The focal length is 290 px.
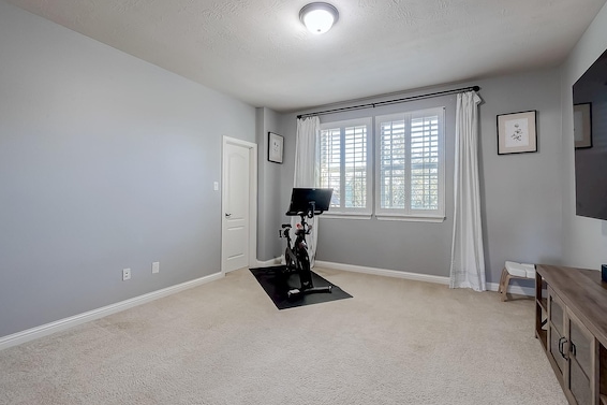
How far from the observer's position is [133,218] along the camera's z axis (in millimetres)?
3119

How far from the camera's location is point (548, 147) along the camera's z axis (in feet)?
10.2

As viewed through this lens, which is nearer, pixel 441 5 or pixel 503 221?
pixel 441 5

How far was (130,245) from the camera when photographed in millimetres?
3100

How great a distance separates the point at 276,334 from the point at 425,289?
2039mm

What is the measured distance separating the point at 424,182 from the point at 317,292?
6.70 ft

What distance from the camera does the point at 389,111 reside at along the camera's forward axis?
4052mm

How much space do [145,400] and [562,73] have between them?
471 centimetres

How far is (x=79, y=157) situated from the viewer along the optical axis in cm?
268

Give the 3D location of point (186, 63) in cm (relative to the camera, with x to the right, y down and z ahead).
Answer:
(-130, -155, 320)

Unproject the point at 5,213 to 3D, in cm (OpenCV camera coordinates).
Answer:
(-227, 8, 229)

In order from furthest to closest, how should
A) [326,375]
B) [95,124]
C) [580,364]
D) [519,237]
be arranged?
[519,237] > [95,124] > [326,375] > [580,364]

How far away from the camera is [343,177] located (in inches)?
176

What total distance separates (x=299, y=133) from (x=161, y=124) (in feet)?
7.05

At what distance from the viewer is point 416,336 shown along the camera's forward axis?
2384 mm

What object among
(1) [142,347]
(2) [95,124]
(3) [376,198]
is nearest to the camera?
(1) [142,347]

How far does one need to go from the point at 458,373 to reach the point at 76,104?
3.77 meters

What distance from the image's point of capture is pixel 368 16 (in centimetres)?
223

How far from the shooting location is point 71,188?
2633 mm

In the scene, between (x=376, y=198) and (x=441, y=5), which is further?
(x=376, y=198)

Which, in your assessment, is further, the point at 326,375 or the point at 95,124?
the point at 95,124

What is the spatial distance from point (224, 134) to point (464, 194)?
11.0 feet

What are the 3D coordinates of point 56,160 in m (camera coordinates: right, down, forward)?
(-2.12, -0.37, 2.54)
